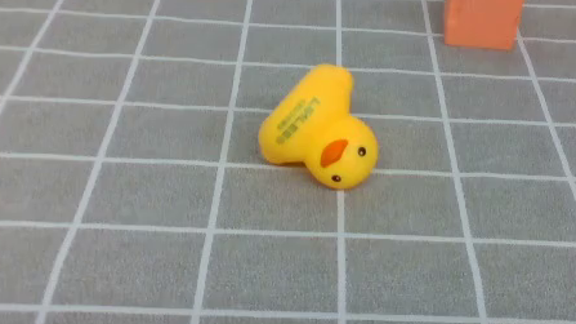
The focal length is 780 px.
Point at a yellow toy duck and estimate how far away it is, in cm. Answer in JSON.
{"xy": [312, 129], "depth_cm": 29.0}
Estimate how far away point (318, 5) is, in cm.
42.4
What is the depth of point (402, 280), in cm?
27.3
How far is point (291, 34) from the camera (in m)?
0.399
